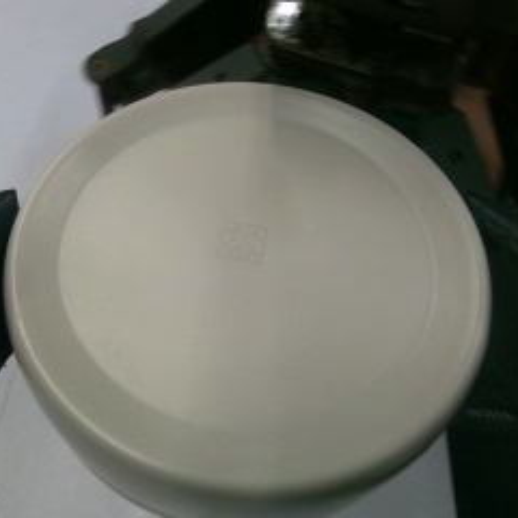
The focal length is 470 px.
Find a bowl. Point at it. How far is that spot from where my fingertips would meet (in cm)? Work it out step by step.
Where the fingertips would meet: at (228, 238), depth ≈ 10.8 cm
Bowl: at (247, 292), depth ≈ 7.8 cm
Ahead = object depth - fingertip depth = 7.8 - 10.8 = -3.0 cm
Right of the fingertips ≈ 0.2 cm
Down from the fingertips ≈ 1.0 cm
Distance = √(ahead² + right² + down²) = √((-3.0)² + 0.2² + 1.0²) = 3.2 cm
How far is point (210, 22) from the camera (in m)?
0.130
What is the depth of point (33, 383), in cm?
7.1
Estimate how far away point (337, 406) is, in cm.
6.9
